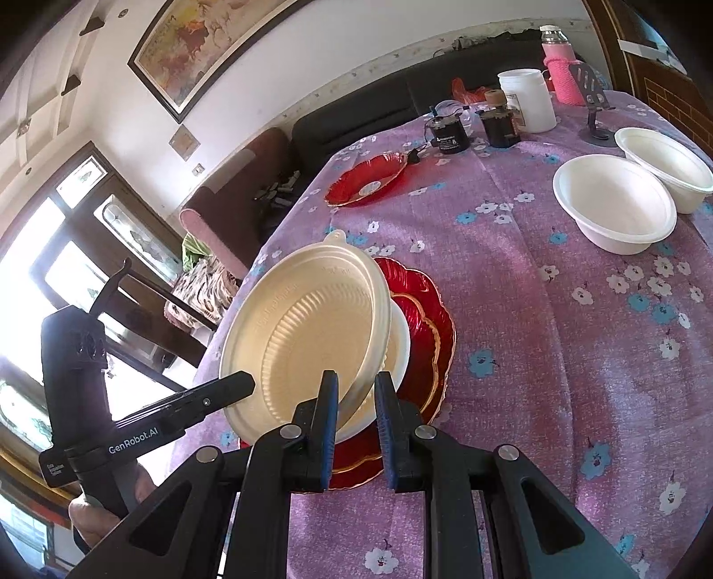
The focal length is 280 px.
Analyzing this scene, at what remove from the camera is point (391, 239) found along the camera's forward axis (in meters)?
0.331

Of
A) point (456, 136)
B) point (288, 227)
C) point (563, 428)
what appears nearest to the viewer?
point (563, 428)

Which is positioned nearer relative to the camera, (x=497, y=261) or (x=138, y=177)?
(x=497, y=261)

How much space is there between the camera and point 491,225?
0.253m

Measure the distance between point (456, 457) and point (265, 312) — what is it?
0.189 m

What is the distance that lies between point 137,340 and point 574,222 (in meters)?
3.497

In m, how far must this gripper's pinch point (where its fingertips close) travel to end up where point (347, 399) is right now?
0.011

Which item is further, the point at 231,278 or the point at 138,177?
the point at 138,177

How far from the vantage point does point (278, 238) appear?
1.652 feet

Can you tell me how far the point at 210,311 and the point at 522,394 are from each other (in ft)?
6.830

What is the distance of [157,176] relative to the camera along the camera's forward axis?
7.189 feet

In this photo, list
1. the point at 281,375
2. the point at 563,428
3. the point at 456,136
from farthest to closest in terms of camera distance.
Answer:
the point at 456,136 → the point at 281,375 → the point at 563,428

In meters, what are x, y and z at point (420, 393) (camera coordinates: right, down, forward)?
(0.045, 0.056, 0.171)

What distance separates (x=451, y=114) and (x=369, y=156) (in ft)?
0.847

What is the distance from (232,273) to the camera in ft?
5.023

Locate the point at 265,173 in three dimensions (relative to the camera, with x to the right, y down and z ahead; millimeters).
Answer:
(-529, -827, 1483)

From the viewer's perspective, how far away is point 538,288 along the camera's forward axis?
18.5cm

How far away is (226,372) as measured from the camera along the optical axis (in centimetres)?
19.8

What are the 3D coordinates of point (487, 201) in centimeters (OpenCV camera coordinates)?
(16.0, -12.5, 27.9)

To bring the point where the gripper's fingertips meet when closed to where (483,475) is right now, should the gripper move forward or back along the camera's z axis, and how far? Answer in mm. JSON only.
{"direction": "back", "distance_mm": 67}

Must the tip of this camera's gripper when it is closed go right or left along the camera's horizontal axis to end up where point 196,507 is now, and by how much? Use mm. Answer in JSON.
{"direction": "left", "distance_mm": 39}

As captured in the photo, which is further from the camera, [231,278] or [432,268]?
[231,278]

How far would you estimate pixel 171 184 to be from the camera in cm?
227.9

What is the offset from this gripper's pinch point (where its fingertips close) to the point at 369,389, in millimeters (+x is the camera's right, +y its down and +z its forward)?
(7, 1, -8)

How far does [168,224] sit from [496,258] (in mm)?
3658

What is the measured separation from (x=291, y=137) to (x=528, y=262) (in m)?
1.999

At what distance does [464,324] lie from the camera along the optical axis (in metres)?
0.212
